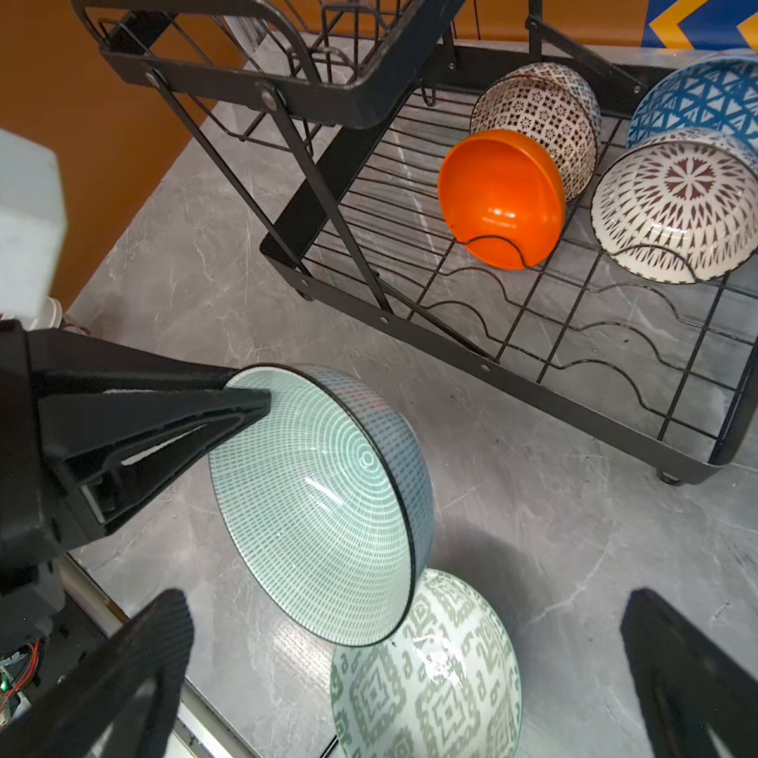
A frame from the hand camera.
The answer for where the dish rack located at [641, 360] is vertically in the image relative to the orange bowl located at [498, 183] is down.
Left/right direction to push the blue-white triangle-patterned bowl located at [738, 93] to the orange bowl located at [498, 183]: left.
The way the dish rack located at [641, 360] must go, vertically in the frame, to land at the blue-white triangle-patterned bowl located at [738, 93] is up.
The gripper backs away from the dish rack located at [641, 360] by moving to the left.
